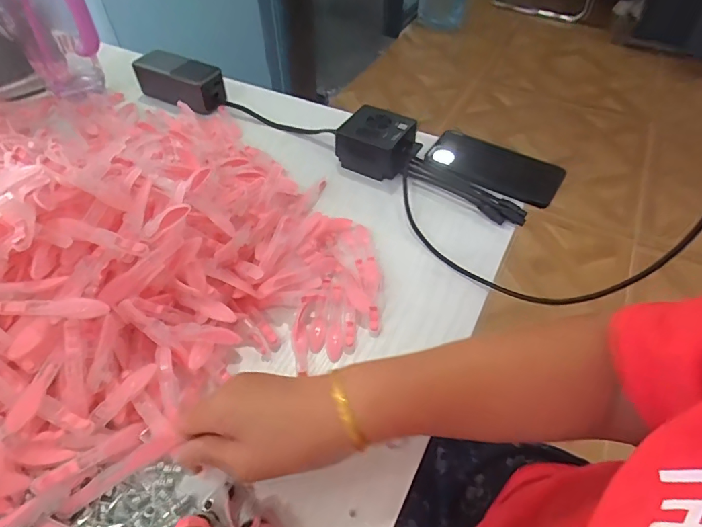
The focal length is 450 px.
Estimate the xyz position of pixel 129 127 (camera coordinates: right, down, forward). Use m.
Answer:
(-0.294, -0.181, 0.591)

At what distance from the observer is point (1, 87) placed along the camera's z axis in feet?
2.096

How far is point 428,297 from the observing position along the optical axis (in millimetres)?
425

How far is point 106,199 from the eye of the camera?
364mm

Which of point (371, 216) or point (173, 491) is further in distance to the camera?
point (371, 216)

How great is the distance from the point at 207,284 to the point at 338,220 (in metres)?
0.161

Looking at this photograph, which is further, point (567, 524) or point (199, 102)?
point (199, 102)

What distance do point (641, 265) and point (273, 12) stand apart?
1.440 metres

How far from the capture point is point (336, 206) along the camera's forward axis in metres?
0.502

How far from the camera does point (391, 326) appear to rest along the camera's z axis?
1.318ft

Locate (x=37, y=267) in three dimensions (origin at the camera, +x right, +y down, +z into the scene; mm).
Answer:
(-239, 3, 340)

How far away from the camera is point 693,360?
237 mm

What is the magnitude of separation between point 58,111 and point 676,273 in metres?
1.814

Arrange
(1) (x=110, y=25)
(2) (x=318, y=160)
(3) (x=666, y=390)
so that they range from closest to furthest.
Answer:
(3) (x=666, y=390), (2) (x=318, y=160), (1) (x=110, y=25)

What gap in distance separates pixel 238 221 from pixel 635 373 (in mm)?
354

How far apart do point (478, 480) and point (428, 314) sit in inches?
7.51

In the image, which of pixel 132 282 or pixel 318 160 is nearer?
pixel 132 282

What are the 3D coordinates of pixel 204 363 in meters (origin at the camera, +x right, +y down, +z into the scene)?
(-0.119, 0.082, 0.363)

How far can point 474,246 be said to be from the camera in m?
0.468

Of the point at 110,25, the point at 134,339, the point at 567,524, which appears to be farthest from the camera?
the point at 110,25

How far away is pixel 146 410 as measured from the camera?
1.094 feet

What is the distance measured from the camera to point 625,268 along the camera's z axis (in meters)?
1.595

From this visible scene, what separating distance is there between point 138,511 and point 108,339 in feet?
0.403
